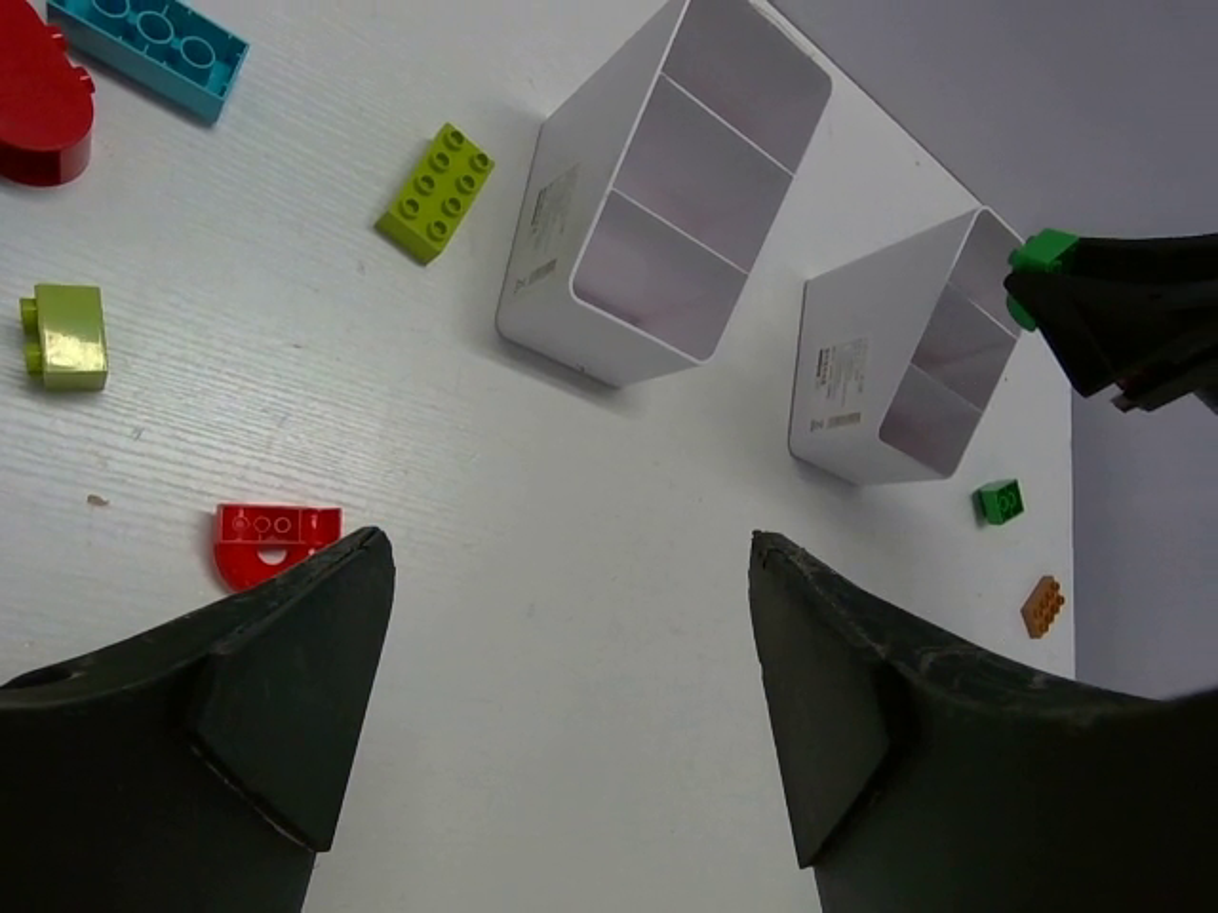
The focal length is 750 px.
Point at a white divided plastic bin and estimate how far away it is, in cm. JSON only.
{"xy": [667, 162], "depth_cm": 38.4}
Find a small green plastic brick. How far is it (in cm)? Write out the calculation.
Pixel: (453, 170)
Endpoints: (412, 177), (465, 214)
Apparent span = √((465 − 412)² + (214 − 177)²) = 65 px
Real span ≈ 3.0 cm
Depth = focal length × real span ÷ apparent span = 750 × 3.0 ÷ 65 = 34.6 cm
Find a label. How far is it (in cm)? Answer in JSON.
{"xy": [840, 385], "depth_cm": 50.3}
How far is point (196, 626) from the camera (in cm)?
9.2
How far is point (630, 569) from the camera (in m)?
0.432
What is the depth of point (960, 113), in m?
0.655
